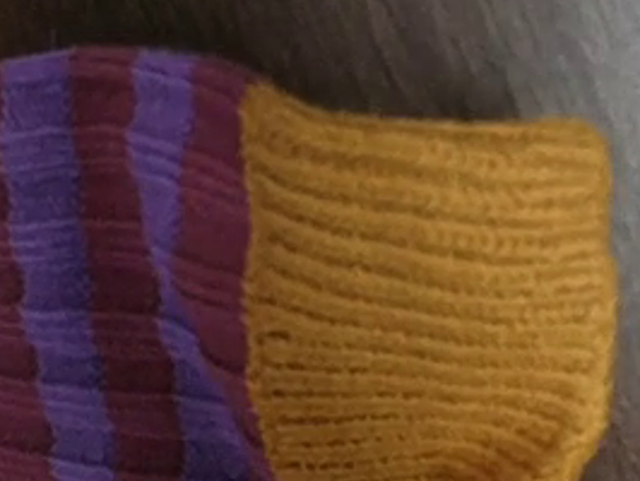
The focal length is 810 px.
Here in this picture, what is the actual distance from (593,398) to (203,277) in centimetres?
4.7

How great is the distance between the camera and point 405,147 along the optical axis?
0.086m

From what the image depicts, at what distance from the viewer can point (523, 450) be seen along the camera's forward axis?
8.6cm

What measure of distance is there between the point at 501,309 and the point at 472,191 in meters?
0.013

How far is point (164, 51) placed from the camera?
101 millimetres

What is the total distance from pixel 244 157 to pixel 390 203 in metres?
0.018

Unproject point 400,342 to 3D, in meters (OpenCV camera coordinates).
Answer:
(0.009, 0.011, 0.088)

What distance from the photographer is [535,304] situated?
0.086 meters

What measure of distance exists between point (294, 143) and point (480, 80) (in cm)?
2.5

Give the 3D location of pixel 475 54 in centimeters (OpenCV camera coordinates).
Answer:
(1.9, -2.3, 9.5)

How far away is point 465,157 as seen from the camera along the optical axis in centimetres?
8.5

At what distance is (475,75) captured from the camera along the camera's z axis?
3.78 inches

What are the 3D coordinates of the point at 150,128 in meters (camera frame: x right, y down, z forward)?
(-0.021, -0.013, 0.097)

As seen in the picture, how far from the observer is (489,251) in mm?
85

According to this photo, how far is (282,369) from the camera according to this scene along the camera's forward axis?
9.3cm

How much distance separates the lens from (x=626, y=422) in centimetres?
10.2

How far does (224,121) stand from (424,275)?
0.029 meters
